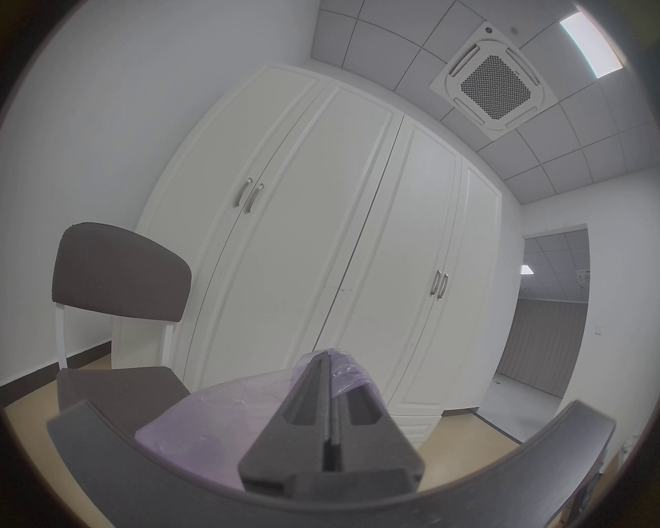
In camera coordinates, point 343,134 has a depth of 0.617 m.
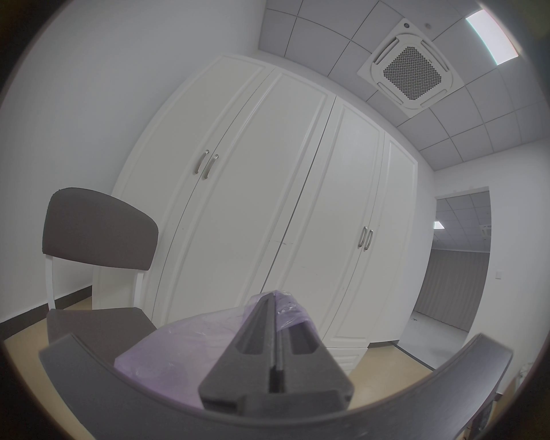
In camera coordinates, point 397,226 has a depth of 0.718 m.
